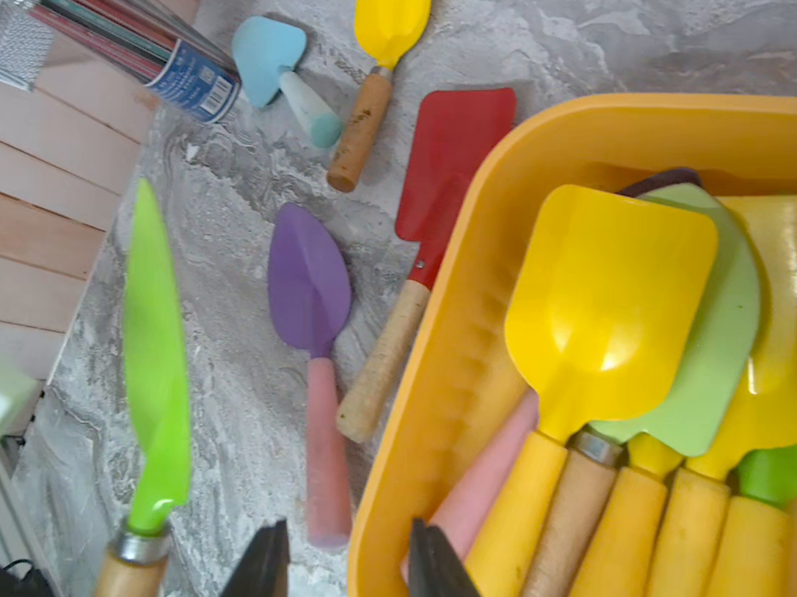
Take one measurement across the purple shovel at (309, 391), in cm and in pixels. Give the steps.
Physical span ~ 19.8 cm
Opposite edges: (309, 213), (309, 541)
Span in the image = 541 - 213 = 328 px
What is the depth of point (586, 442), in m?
0.207
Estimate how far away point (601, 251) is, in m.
0.201
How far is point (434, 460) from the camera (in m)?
0.230
